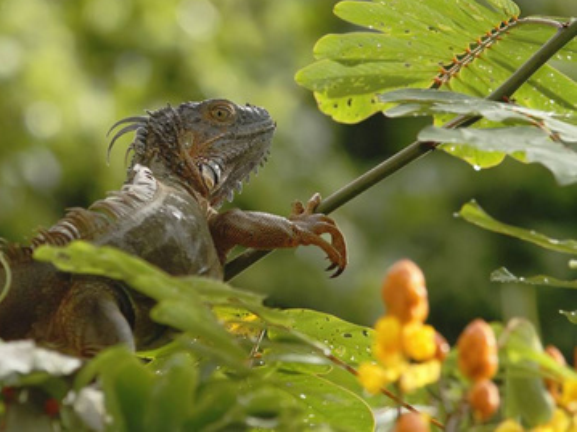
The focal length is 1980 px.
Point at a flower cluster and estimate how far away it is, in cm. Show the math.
Pixel: (404, 334)
Edges: (402, 391), (409, 260)
Apparent size = √((409 - 402)² + (391 - 260)²) = 131 px
True size ≈ 5.9 cm
Depth = focal length · true size / apparent size = 1980 · 5.9 / 131 = 89.2 cm
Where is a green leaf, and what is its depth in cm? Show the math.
Pixel: (155, 286)
Edges: (40, 246), (246, 350)
Apparent size = √((246 - 40)² + (350 - 246)²) = 231 px
True size ≈ 11.1 cm
Depth = focal length · true size / apparent size = 1980 · 11.1 / 231 = 95.1 cm
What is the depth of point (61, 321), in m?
1.168
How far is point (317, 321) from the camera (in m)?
1.298
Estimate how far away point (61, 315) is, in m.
1.167
